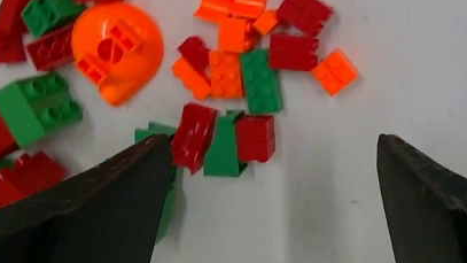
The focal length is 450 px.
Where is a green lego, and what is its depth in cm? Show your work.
Pixel: (36, 106)
Endpoints: (24, 79), (50, 133)
Span in pixels = sqrt((50 - 24)**2 + (133 - 79)**2) = 60 px
Actual span ~ 3.1 cm
Distance from the camera = focal length * actual span / span in pixels = 450 * 3.1 / 60 = 23.2 cm
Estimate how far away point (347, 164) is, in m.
0.228
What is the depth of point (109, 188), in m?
0.102
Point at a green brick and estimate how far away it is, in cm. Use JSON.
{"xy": [53, 8], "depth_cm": 22.6}
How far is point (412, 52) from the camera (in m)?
0.209
